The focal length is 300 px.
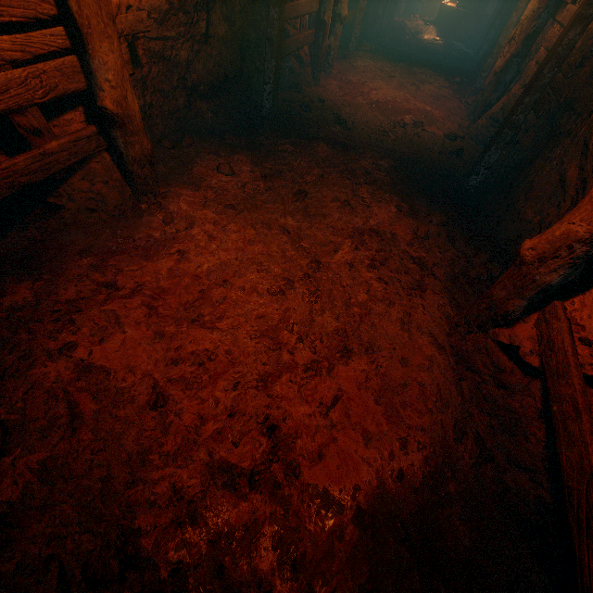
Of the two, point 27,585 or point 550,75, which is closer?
point 27,585

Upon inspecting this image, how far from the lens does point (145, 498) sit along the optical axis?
204 cm

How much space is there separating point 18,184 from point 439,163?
6.62 meters

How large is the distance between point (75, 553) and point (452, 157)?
7.86 metres

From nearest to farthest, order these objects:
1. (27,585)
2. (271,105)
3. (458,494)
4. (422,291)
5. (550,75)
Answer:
(27,585)
(458,494)
(422,291)
(550,75)
(271,105)

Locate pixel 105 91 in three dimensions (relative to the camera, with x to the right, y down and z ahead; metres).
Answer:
(-1.71, -1.84, 2.66)

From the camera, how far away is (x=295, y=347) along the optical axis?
290 centimetres

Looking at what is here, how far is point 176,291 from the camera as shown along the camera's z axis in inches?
124

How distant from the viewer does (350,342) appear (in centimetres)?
313

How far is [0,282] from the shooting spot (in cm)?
285

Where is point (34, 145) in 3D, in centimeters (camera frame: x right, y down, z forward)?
(-227, -131, 257)

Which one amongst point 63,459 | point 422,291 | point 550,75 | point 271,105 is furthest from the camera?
point 271,105

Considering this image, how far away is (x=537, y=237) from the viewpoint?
2.33 metres

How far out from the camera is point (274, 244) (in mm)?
3799

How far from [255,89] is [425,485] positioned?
7.61 meters

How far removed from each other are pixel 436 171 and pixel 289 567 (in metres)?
6.40

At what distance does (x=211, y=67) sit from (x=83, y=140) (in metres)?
3.01

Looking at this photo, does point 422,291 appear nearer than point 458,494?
No

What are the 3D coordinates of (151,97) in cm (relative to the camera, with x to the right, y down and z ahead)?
(-200, -274, 408)

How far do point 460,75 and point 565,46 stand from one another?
8.18 metres

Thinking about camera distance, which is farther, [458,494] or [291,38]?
[291,38]

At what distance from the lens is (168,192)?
150 inches

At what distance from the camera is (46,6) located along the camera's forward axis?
2.22 meters
